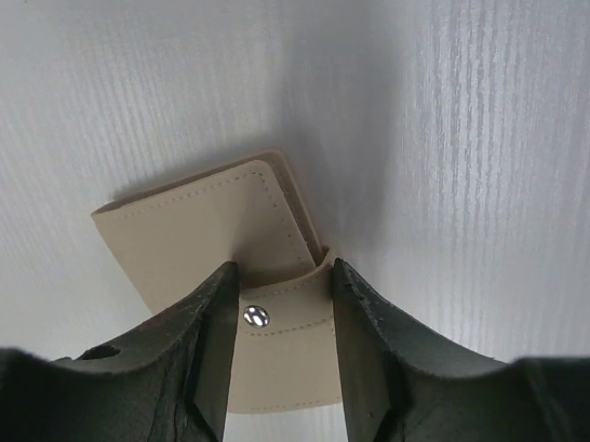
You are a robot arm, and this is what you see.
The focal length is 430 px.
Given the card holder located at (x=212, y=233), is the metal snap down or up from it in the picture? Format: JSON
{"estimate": "down"}

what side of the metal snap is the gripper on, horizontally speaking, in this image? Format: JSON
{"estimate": "right"}

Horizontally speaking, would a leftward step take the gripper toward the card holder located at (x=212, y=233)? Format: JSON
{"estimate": true}

